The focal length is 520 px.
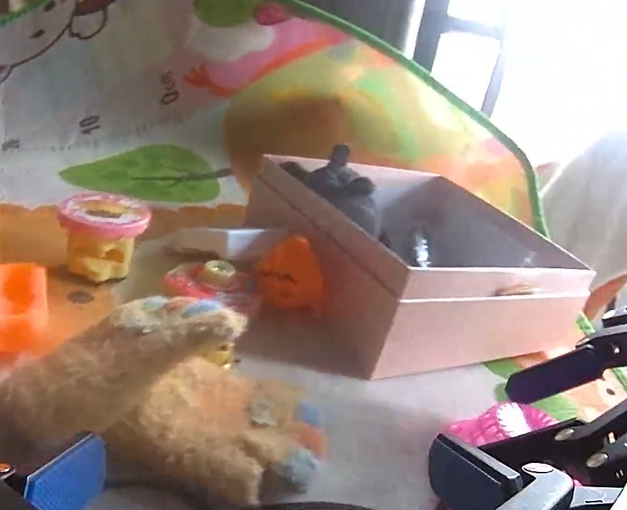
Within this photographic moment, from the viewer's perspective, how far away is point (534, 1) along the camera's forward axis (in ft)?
7.95

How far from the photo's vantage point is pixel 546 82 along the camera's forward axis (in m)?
2.46

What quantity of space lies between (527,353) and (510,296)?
0.08 meters

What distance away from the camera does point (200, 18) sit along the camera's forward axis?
577mm

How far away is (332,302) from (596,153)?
1.12m

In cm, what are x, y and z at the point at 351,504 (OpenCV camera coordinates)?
(1.7, 9.7, 18.8)

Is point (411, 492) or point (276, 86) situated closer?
point (411, 492)

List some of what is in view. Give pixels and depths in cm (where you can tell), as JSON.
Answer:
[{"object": "pink box", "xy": [437, 298], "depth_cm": 26.6}, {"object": "pink-lidded yellow toy", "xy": [99, 242], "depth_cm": 27.1}, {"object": "tan furry glove", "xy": [181, 400], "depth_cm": 18.3}, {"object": "orange toy", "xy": [291, 273], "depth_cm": 28.7}, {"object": "orange cup", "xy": [7, 304], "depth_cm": 20.4}, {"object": "red ring toy", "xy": [207, 281]}]

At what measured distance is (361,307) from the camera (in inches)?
10.99

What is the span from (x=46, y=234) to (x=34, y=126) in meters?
0.30

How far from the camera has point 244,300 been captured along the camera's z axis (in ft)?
0.91

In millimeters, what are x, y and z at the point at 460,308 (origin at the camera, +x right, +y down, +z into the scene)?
(82, 28, 278)

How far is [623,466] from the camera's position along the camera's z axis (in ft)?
0.48

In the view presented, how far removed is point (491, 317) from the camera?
0.30m

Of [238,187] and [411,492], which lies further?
[238,187]

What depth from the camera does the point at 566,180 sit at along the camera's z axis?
3.853ft

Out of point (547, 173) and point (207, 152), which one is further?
point (547, 173)

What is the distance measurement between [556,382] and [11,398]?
261mm
